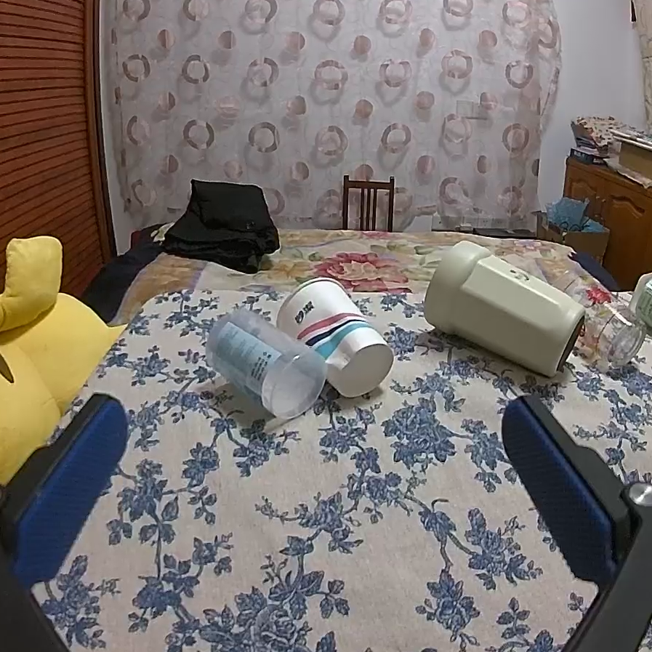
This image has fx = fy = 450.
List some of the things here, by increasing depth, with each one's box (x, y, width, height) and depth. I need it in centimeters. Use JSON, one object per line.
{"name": "clear plastic cup", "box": [206, 309, 120, 109], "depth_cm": 30.2}
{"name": "white paper cup", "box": [276, 278, 117, 119], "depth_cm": 35.4}
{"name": "black folded clothing", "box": [164, 180, 115, 93], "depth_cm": 129.9}
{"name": "cardboard box", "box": [535, 212, 75, 52], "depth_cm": 175.5}
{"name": "wooden chair", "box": [342, 175, 53, 57], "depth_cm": 218.9}

